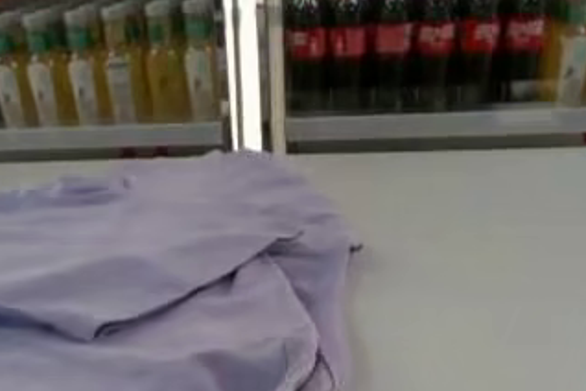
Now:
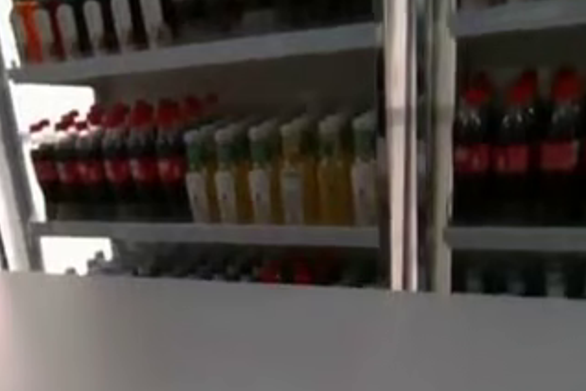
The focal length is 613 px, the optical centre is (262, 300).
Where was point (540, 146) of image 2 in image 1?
[375, 29]
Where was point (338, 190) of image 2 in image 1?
[171, 82]
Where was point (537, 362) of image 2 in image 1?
[426, 204]
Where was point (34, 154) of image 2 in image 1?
out of view
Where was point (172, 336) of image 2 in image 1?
[13, 216]
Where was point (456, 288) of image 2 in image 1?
hidden
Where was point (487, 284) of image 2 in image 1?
hidden
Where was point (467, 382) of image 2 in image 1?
[365, 226]
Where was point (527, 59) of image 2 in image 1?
out of view
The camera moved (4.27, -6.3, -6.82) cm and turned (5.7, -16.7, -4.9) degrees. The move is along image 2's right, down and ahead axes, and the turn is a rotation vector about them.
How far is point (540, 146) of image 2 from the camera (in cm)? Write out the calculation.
Same point in image 1: (375, 29)
Lens distortion: small
Without the rotation = (375, 29) rotated by (-5.7, 16.7, 4.9) degrees = (590, 94)
Shift in y = 94 - 146 = -52 px
Pixels from centre = 94 - 300 = -206 px
Depth = (focal length * move down - pixels from centre * move ahead) / shift = (613 * (-6.3) - (-206) * (-6.82)) / (-52) = (-3861.9 - 1404.92) / (-52) = -5266.82 / (-52) = 101.3 cm
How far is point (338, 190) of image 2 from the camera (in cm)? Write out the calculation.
Same point in image 1: (171, 82)
Lens distortion: small
Without the rotation = (171, 82) rotated by (-5.7, 16.7, 4.9) degrees = (367, 149)
Shift in y = 149 - 190 = -41 px
Pixels from centre = 149 - 300 = -151 px
Depth = (focal length * move down - pixels from centre * move ahead) / shift = (613 * (-6.3) - (-151) * (-6.82)) / (-41) = (-3861.9 - 1029.82) / (-41) = -4891.72 / (-41) = 119.3 cm
